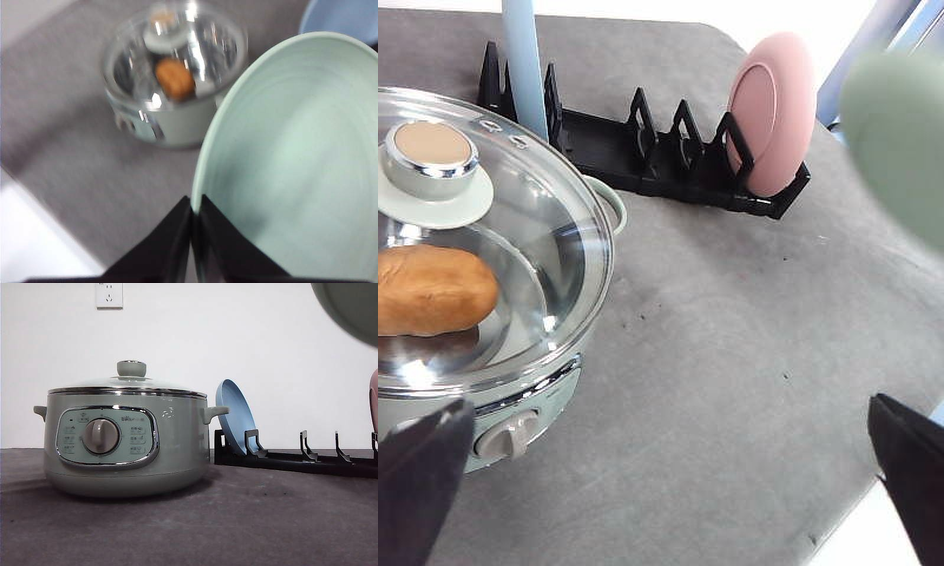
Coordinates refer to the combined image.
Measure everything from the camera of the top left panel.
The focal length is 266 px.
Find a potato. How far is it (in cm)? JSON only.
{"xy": [174, 79], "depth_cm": 44.1}
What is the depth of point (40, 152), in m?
0.52
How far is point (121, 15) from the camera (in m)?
0.72
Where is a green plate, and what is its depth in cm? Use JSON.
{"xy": [295, 171], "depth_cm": 17.1}
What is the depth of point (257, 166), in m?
0.16
